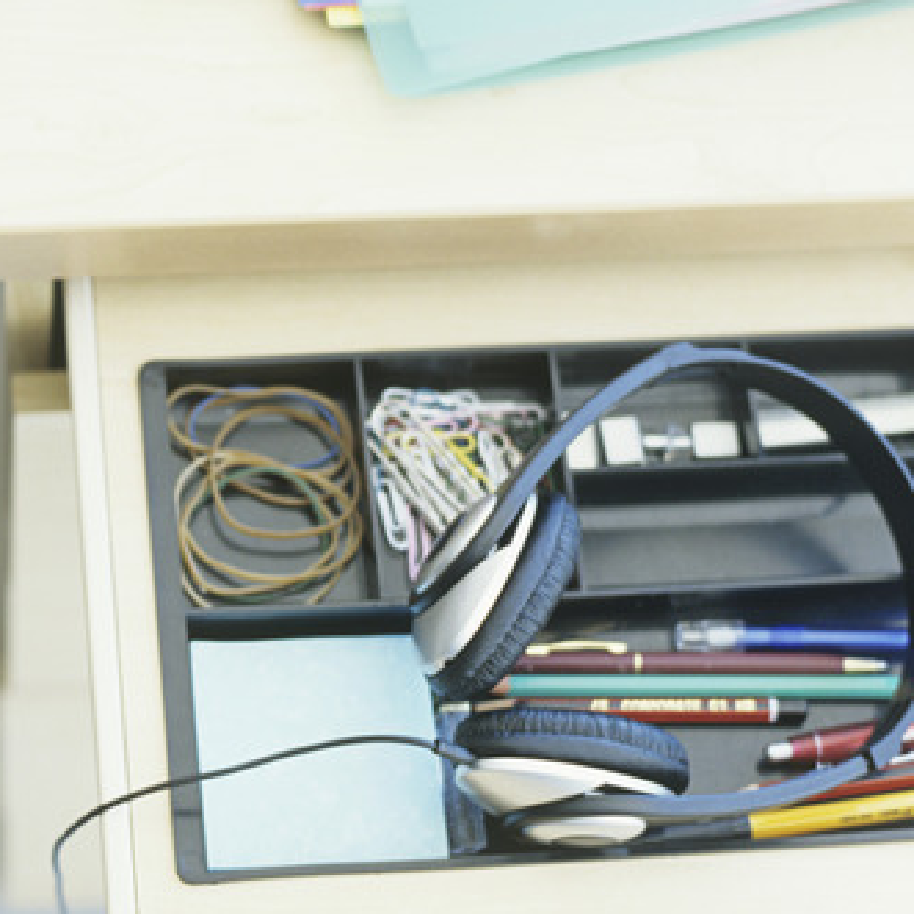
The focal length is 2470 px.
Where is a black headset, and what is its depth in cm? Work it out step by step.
Pixel: (539, 567)
Edge pixels: (457, 738), (909, 473)
Size in the image = √((909 - 457)² + (738 - 473)²) = 524 px
Physical size ≈ 16.6 cm
Depth = focal length × physical size / size in the image = 2470 × 16.6 / 524 = 78.2 cm
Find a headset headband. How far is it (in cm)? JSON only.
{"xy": [885, 498], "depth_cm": 81.8}
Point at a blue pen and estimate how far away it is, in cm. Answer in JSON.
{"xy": [890, 639], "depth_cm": 86.4}
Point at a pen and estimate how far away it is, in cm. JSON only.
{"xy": [716, 683], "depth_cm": 85.1}
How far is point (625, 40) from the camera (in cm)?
83.7
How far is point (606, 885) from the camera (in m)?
0.807
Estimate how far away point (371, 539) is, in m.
0.859
